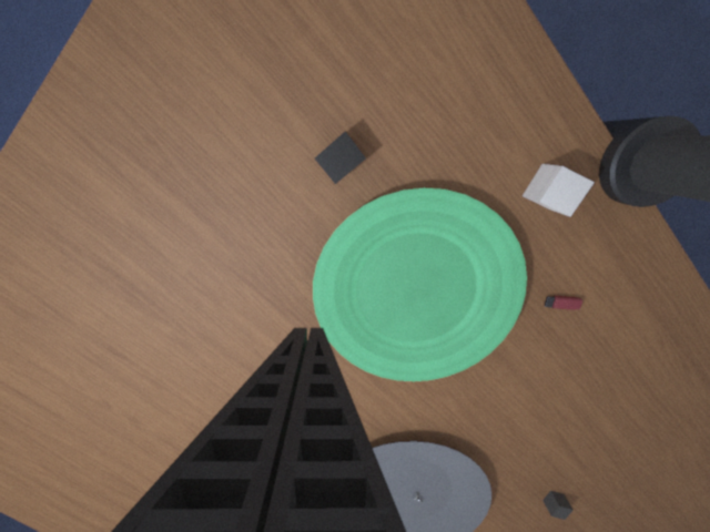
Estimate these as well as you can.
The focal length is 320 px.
| measured depth of the plate at (419, 285) (inches) | 16 |
| closer to camera (the cube at (558, 188) vs the plug at (564, 303)) | cube |
| the point at (707, 114) z-depth (inches) | 36 |
| the point at (580, 284) distance from viewpoint (inches) | 16 |
| camera distance difference the point at (166, 323) vs the block at (340, 157) (inches) | 4 |
| the point at (636, 19) depth (from camera) (inches) | 33 |
| measured depth of the point at (49, 432) (inches) | 20 |
